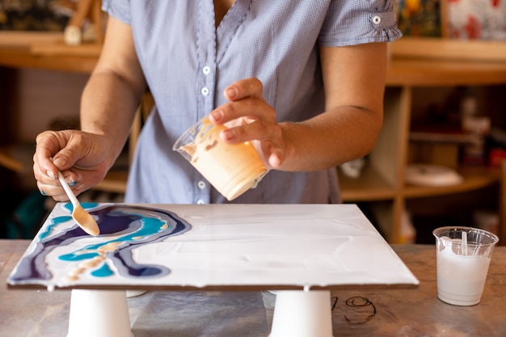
<question>Give me the depth of the abstract paint artwork seen at x=212, y=248. Use meters. Just the number.</question>
<answer>1.079</answer>
<question>Which one's nearer, the spot at pixel x=190, y=25 or the white plastic spoon seen at x=80, y=211?</question>
<answer>white plastic spoon seen at x=80, y=211</answer>
<question>What depth would a depth sensor at the camera report for the clear plastic cup seen at x=221, y=159 in meters? Just the number.</question>
<answer>1.087</answer>
